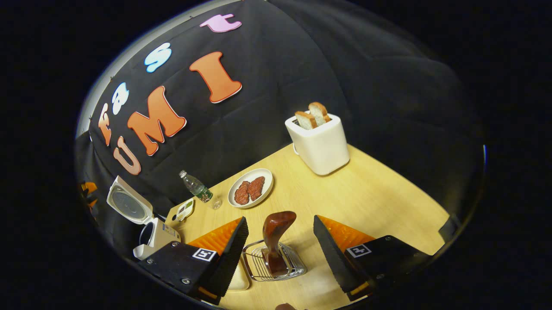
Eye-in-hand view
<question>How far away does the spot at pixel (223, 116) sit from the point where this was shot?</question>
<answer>Roughly 0.577 m.</answer>
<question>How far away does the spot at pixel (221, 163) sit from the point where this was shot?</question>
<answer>Roughly 0.687 m.</answer>
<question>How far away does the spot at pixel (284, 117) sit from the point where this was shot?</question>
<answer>Roughly 0.635 m.</answer>
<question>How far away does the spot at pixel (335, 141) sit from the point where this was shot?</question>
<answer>Roughly 0.321 m.</answer>
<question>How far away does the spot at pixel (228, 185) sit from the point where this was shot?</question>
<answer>Roughly 0.629 m.</answer>
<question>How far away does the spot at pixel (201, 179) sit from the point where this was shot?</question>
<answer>Roughly 0.708 m.</answer>
